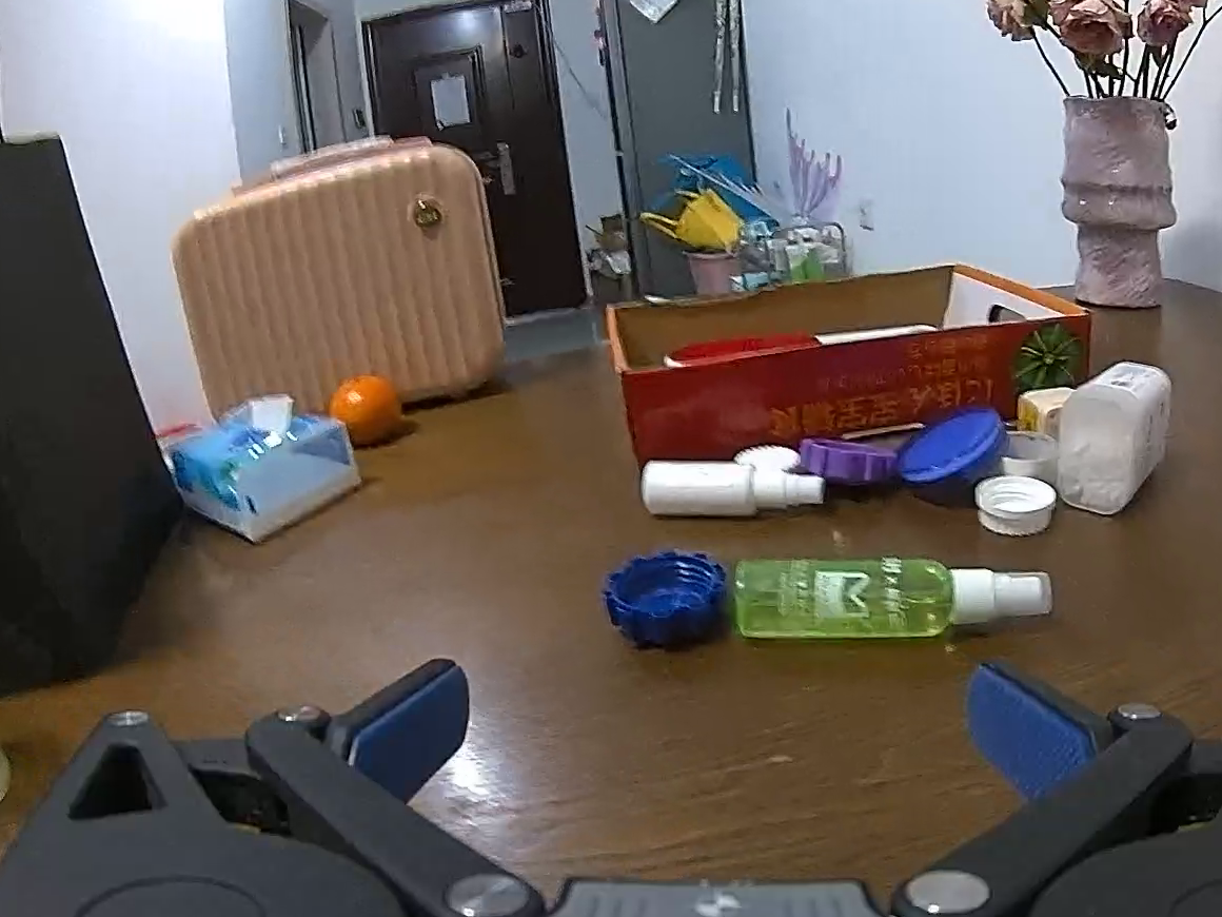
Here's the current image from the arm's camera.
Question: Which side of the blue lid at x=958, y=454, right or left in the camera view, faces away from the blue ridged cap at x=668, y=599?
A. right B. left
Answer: A

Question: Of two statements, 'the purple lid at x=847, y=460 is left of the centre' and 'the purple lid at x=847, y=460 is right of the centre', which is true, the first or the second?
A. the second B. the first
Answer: A

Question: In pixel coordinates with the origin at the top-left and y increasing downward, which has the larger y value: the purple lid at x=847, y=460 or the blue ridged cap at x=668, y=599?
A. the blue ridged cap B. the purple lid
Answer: A

